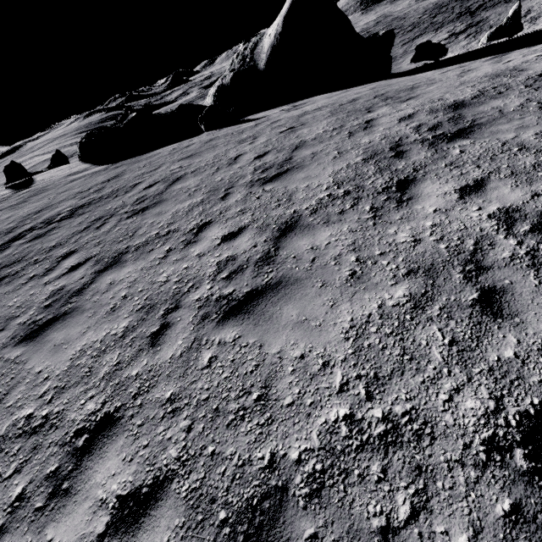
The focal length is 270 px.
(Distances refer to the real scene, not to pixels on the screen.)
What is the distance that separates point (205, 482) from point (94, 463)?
1.35m

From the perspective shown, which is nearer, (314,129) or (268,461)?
(268,461)

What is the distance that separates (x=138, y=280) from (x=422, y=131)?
23.2 ft

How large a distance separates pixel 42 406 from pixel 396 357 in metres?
4.53

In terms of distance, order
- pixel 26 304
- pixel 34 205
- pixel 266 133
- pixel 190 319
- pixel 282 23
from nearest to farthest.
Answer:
pixel 190 319
pixel 26 304
pixel 266 133
pixel 34 205
pixel 282 23

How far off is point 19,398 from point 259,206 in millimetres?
5117

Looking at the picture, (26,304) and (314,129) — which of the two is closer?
(26,304)

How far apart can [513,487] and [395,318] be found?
4.95ft

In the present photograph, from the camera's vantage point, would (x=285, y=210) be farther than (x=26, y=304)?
No

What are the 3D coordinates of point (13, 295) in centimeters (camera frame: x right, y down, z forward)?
(-612, 59, 643)

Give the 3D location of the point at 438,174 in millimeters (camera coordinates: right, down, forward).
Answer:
(2965, -1704, 4805)

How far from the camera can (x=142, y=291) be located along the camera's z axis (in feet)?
16.1

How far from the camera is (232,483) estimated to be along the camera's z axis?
2.33 metres

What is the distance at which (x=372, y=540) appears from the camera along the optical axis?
1839 millimetres

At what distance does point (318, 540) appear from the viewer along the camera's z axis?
192 centimetres

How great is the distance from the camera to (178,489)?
2.43 metres

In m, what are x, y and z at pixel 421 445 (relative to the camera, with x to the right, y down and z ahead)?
(1.18, 1.36, 2.12)

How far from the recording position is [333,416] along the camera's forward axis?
2.47 metres

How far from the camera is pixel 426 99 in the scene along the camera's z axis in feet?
26.7

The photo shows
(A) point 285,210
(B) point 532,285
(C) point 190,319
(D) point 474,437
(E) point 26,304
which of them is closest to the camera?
(D) point 474,437

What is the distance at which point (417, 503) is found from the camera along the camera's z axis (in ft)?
6.24

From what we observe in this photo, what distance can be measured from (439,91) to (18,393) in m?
12.5

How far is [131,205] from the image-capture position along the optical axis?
860cm
